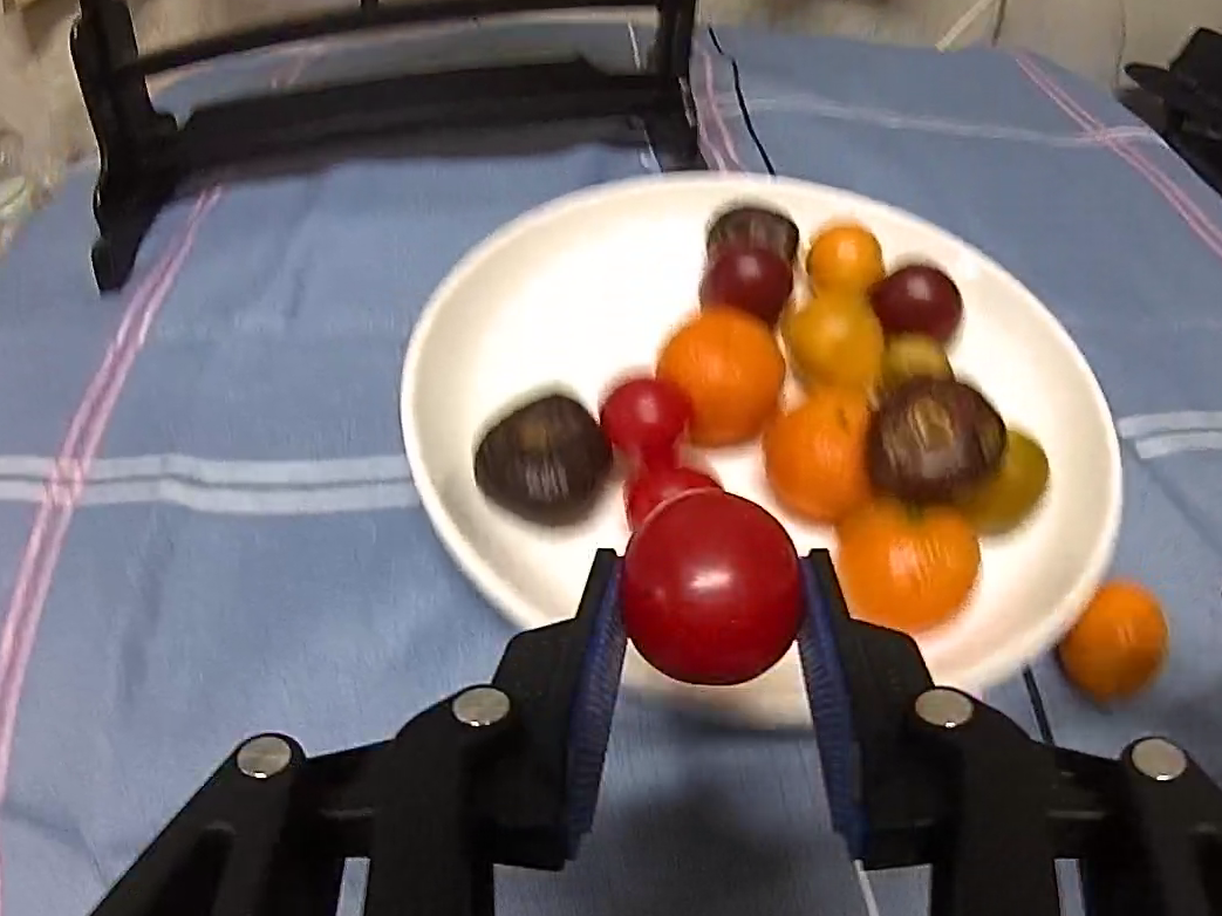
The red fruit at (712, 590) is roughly 0.028 metres across.
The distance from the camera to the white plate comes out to 0.290 metres.
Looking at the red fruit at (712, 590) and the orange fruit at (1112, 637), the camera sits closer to the red fruit.
